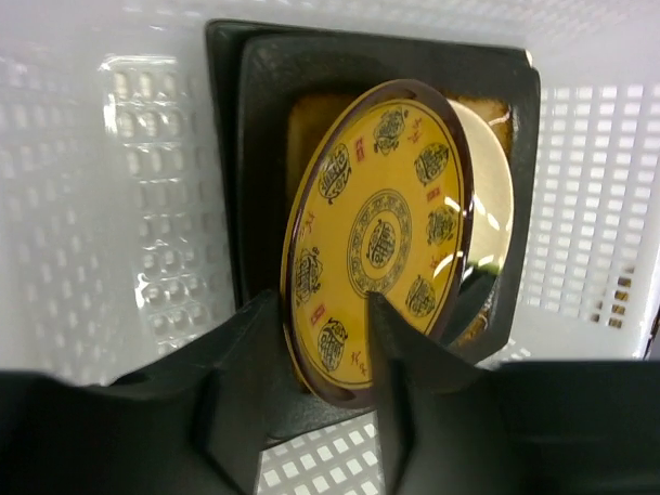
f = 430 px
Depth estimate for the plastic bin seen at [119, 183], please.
17.5 centimetres
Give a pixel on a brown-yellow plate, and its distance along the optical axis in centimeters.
[378, 237], 20.5 centimetres
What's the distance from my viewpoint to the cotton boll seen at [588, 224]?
This photo doesn't show any cotton boll.
